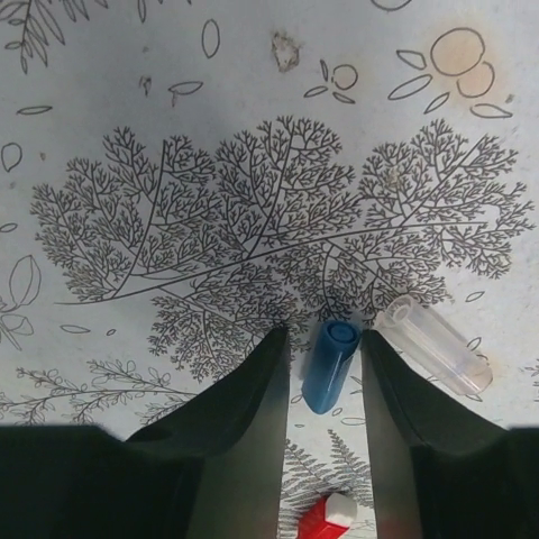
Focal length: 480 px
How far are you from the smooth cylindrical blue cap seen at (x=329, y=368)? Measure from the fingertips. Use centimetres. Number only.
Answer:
1.1
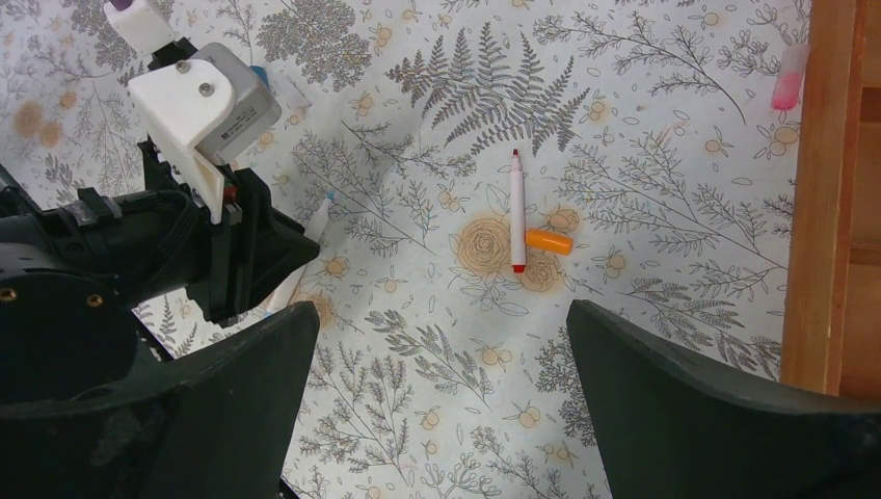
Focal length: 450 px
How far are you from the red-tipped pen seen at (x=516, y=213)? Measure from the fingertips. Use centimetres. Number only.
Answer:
17.7
